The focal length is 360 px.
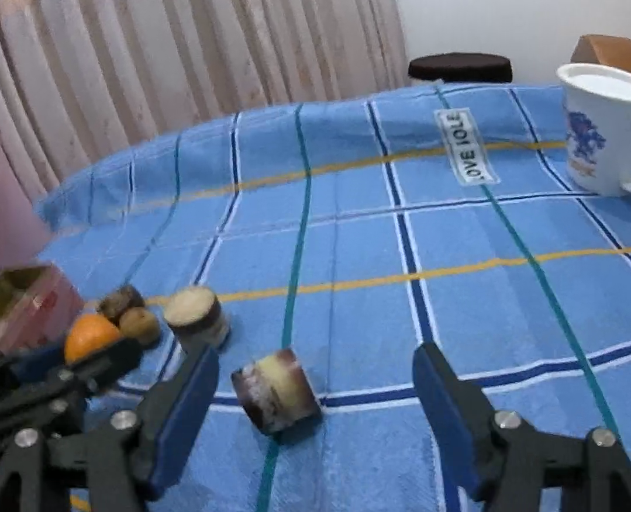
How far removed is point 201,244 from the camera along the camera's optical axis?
0.298 meters

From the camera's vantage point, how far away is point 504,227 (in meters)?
0.224

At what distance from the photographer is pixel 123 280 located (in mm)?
285

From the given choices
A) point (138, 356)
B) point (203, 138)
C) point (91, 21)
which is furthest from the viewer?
point (91, 21)

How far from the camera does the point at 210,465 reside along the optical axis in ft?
0.457

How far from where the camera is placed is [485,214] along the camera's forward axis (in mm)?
242

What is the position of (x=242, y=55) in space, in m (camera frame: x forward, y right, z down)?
(1.241, -0.285, -0.797)

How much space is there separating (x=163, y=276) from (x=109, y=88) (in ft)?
3.339

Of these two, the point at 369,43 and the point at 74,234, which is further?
the point at 369,43

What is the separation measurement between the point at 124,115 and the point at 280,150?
966 mm

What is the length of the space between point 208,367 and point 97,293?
239 mm

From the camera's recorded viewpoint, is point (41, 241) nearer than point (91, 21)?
Yes

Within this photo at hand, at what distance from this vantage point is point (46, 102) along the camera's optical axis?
0.772 meters

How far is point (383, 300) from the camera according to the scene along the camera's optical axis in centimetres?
20.0

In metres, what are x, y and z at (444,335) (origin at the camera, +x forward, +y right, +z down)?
(0.168, 0.064, 0.040)

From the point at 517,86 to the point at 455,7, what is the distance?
2220 millimetres

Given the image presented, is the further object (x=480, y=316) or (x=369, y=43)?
(x=369, y=43)

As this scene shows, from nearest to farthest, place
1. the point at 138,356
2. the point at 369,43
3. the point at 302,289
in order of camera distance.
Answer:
the point at 138,356
the point at 302,289
the point at 369,43

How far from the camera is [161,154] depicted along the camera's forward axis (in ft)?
1.311

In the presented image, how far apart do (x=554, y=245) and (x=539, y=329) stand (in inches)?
2.93

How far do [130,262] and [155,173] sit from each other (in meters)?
0.142

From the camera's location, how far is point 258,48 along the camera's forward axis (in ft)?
4.278

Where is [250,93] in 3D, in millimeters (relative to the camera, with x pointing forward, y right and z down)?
(1323, -262, -654)
